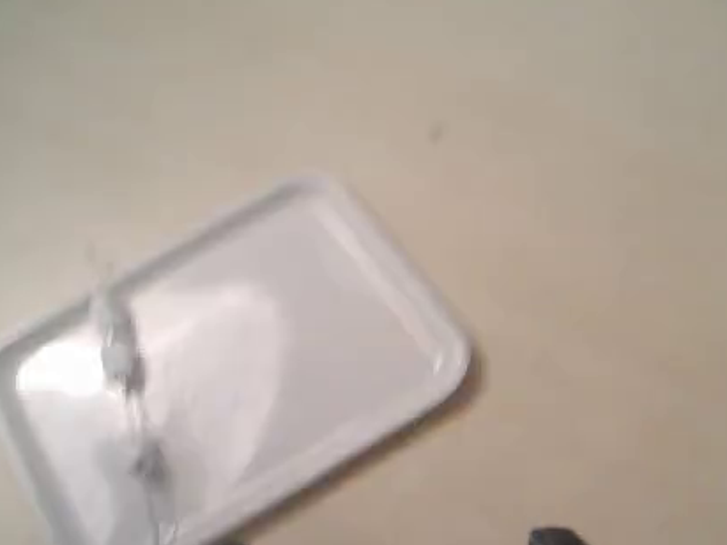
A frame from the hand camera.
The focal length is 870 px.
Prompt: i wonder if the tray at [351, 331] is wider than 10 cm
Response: yep

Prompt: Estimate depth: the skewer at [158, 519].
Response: 48.2 cm

